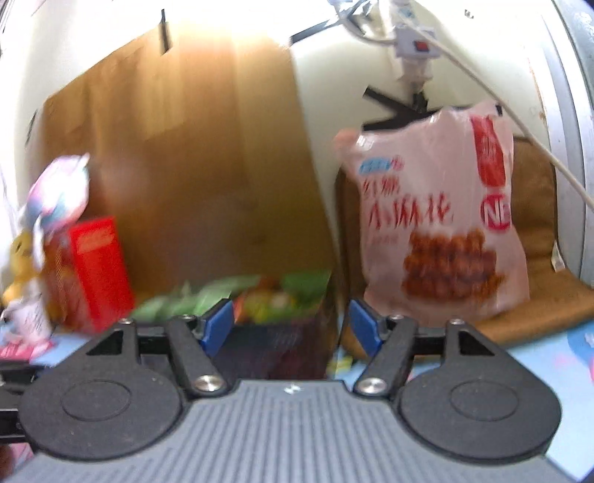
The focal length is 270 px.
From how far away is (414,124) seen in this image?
29.2 centimetres

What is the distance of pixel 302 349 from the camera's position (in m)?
0.208

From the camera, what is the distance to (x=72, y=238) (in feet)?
1.124

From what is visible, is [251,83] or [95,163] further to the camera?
[95,163]

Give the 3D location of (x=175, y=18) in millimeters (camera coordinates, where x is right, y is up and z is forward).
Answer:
(-216, 414, 364)

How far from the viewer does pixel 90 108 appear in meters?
0.436

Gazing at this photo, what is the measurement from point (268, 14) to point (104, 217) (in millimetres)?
495

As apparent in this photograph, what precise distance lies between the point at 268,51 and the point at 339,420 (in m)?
0.437

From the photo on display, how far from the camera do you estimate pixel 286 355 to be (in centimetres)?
21.2

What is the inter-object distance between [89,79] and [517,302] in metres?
0.866

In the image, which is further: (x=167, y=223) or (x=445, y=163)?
(x=167, y=223)

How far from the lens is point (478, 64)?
0.296m

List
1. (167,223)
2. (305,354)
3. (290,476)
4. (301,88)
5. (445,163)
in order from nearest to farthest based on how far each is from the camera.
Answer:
(290,476), (305,354), (445,163), (301,88), (167,223)

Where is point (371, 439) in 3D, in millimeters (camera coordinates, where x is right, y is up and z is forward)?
(15, -36, 38)

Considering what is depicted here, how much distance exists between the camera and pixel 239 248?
1.382 feet

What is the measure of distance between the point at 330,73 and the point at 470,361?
400 mm

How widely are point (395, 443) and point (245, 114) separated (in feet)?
1.317

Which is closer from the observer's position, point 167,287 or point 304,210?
point 304,210

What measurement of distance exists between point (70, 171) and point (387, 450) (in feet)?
1.960

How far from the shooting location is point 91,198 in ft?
1.565

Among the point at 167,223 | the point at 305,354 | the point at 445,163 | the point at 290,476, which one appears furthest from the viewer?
the point at 167,223

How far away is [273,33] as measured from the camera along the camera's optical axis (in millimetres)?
340

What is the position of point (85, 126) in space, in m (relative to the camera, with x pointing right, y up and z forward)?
(-0.450, 0.247, 0.448)
